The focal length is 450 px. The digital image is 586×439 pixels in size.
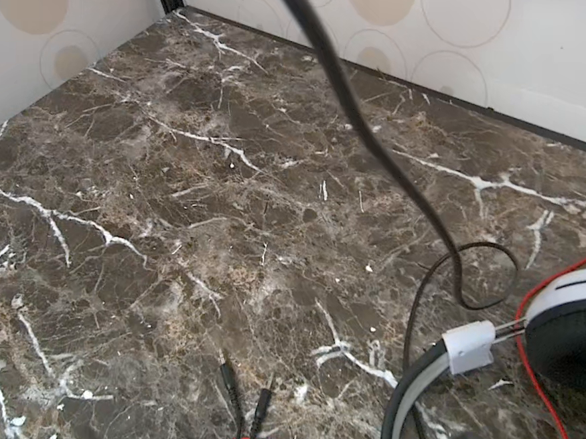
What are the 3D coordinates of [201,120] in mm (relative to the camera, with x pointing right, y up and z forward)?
(-120, 122, 589)

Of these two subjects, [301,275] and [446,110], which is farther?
[446,110]

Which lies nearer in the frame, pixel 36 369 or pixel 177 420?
pixel 177 420

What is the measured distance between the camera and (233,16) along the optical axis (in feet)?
2.513

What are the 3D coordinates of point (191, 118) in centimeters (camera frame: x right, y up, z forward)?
(-13.5, 12.6, 59.5)

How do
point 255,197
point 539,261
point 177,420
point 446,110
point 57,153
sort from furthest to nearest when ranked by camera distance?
1. point 57,153
2. point 446,110
3. point 255,197
4. point 539,261
5. point 177,420

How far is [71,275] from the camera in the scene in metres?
0.466

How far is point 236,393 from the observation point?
1.215ft

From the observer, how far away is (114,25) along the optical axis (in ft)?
2.579

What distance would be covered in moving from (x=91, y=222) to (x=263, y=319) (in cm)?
23.8

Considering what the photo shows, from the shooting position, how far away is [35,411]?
0.386 metres

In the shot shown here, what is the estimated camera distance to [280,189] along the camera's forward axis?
495 mm

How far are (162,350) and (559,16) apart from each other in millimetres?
487

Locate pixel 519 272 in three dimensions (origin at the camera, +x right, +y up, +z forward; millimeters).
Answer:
(198, -43, 396)

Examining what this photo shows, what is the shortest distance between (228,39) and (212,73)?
0.083 m

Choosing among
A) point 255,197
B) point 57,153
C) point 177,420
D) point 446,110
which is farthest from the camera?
point 57,153

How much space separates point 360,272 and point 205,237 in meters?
0.165

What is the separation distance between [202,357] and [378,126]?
31.3cm

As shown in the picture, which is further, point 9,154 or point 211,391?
point 9,154

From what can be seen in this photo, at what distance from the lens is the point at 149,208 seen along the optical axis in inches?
19.96

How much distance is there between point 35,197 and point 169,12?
1.474 feet

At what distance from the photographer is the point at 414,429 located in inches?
13.20

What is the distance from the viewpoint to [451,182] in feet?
1.531
